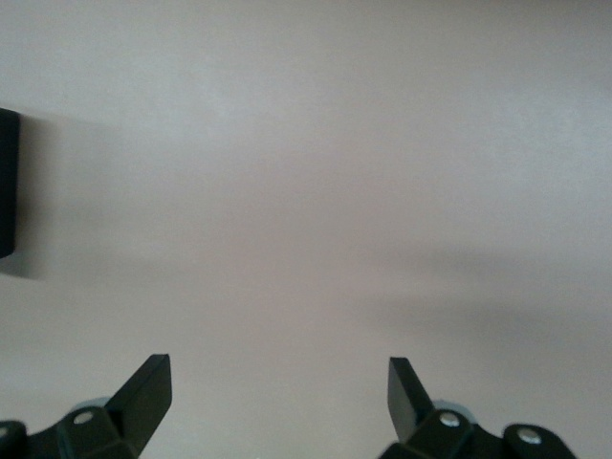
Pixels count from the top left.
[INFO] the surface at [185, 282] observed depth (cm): 57.2
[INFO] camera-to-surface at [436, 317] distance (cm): 55.0
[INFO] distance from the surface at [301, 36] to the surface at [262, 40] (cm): 5.4
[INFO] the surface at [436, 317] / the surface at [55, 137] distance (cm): 62.9
